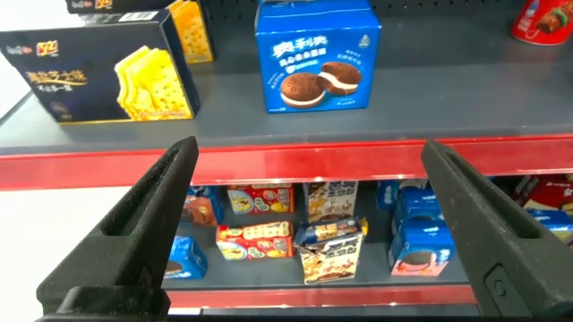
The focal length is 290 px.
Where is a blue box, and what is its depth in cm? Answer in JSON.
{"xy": [317, 35], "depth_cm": 25.6}
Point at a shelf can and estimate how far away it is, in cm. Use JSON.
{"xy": [542, 27], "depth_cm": 37.8}
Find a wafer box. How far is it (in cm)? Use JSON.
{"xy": [104, 70], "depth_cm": 27.3}
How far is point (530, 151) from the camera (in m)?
0.28
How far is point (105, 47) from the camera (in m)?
0.26
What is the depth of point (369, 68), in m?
0.28
